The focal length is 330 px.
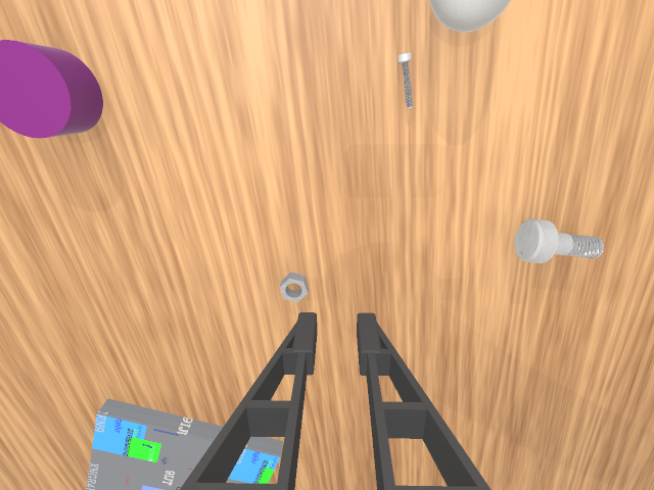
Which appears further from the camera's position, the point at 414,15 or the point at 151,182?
the point at 151,182

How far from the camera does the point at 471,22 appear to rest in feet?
0.55

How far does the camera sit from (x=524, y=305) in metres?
0.27

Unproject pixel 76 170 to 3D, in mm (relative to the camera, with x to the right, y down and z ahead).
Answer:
(-171, -50, 231)

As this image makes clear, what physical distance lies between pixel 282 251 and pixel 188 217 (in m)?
0.07

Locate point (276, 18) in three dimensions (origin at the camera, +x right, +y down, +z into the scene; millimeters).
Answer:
(-29, -131, 194)

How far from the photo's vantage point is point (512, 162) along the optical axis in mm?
226

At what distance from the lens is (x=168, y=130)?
0.22 m

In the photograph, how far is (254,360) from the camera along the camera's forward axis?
0.976ft

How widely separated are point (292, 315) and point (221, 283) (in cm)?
6.3

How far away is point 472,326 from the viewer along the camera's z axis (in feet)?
0.92

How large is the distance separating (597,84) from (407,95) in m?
0.12

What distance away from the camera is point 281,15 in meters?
0.19

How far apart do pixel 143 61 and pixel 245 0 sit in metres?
0.07

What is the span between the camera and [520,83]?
0.21m
